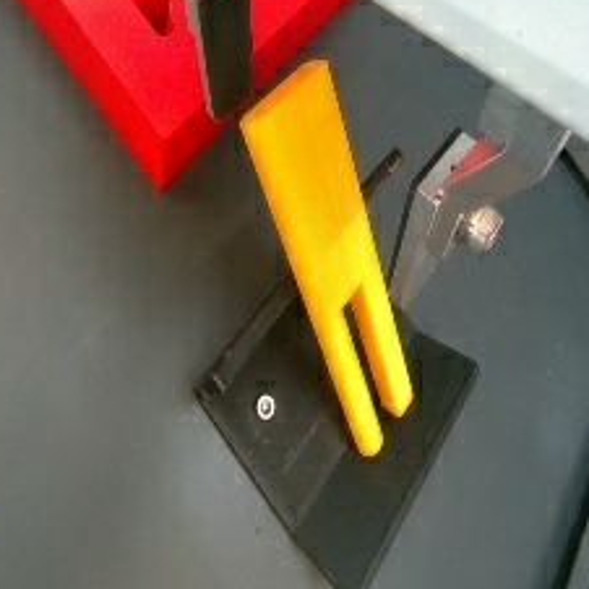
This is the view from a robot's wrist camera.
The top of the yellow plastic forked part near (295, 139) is 10.3 cm above the work surface.
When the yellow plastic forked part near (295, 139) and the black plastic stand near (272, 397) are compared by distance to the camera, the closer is the yellow plastic forked part.
